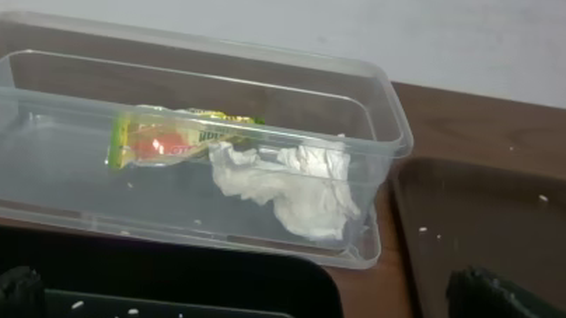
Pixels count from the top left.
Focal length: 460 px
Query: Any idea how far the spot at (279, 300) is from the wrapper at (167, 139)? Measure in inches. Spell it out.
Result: Five inches.
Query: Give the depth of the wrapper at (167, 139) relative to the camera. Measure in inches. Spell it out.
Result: Eleven inches.
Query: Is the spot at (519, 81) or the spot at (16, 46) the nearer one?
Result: The spot at (16, 46).
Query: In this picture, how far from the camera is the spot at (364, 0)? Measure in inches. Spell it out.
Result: Twenty-two inches.
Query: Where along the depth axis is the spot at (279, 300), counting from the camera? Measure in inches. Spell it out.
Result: Eleven inches.
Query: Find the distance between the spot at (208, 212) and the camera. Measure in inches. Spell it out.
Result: Twelve inches.
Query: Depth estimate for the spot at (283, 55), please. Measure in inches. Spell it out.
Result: Fifteen inches.
